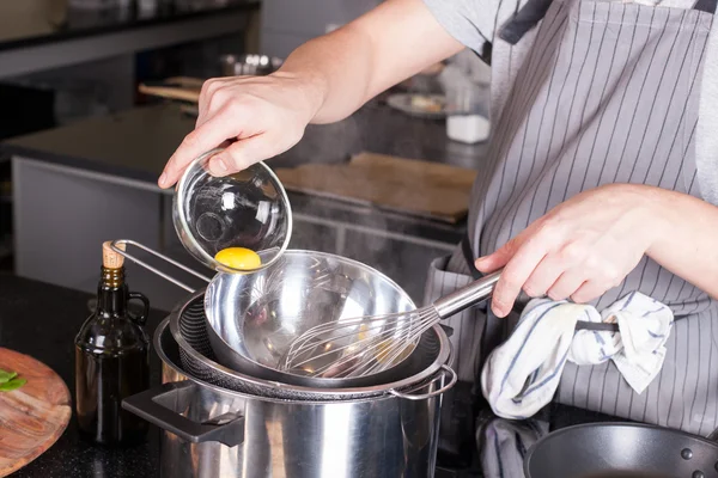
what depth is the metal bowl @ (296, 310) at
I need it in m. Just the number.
1.29
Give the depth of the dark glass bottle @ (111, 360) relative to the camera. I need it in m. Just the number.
1.28
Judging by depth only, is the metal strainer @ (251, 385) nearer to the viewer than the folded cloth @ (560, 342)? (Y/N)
Y
